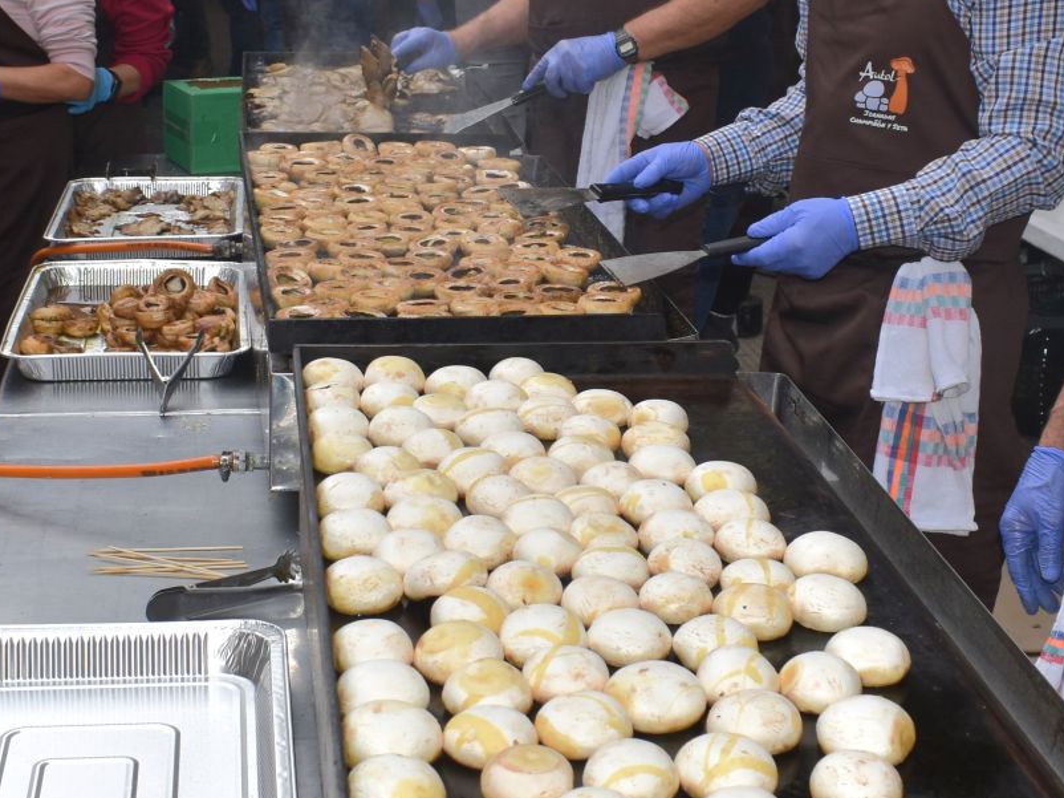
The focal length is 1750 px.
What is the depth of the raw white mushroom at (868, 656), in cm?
195.1
